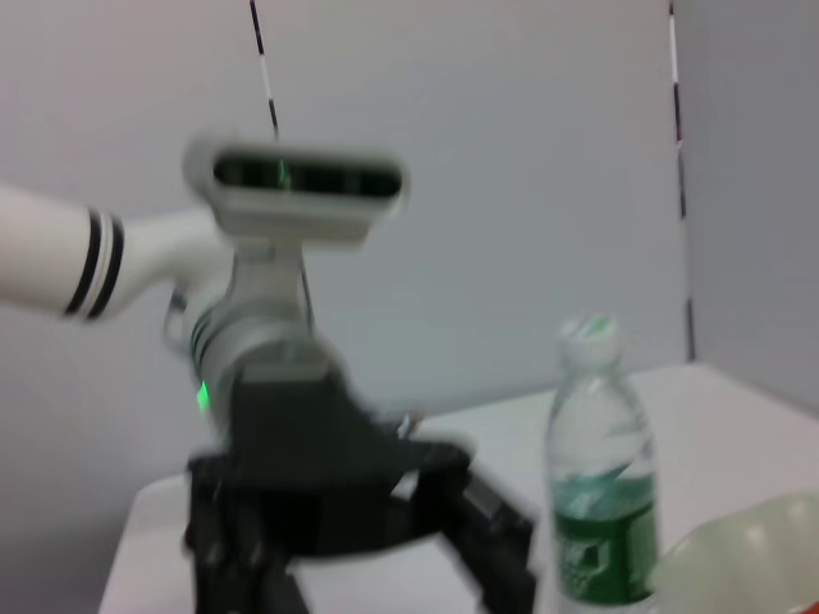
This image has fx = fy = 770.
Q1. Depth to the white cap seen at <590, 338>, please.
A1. Maybe 41.2 cm.

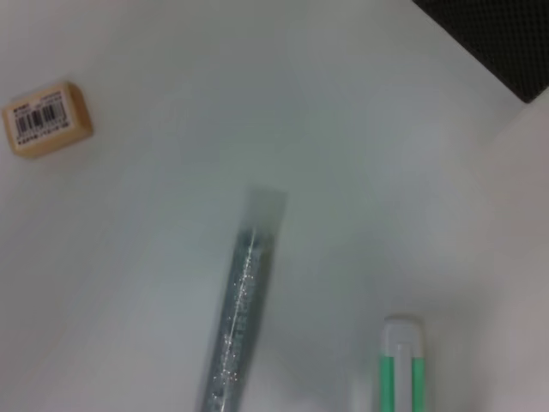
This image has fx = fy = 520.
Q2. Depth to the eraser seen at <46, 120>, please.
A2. Maybe 21.6 cm.

